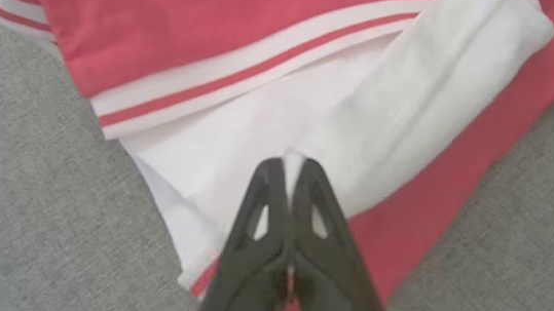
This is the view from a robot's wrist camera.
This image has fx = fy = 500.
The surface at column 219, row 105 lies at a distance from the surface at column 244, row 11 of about 3.8 centimetres.
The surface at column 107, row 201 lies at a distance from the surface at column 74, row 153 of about 2.5 centimetres.
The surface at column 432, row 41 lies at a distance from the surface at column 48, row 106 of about 14.9 centimetres.
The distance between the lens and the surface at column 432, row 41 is 15.4 centimetres.
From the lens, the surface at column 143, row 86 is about 17.1 centimetres away.
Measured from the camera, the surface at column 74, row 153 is 19.2 centimetres away.
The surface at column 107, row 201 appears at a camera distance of 18.3 centimetres.
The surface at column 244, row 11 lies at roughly 18.2 centimetres from the camera.
